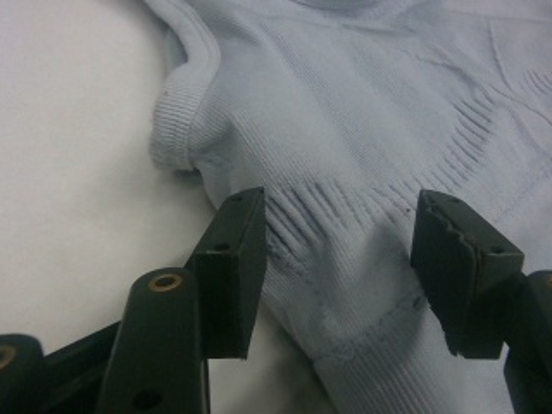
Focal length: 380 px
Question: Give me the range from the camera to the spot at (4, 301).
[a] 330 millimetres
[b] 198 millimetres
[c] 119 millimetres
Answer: [c] 119 millimetres

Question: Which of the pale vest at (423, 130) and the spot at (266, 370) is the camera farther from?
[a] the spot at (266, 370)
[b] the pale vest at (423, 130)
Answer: [b] the pale vest at (423, 130)

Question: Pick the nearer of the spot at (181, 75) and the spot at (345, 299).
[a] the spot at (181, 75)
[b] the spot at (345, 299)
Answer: [b] the spot at (345, 299)

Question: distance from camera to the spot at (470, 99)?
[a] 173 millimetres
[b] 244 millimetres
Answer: [a] 173 millimetres

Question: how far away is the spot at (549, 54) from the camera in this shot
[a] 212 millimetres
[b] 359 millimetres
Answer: [a] 212 millimetres

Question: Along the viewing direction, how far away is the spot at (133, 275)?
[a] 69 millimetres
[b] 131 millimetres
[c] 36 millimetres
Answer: [b] 131 millimetres

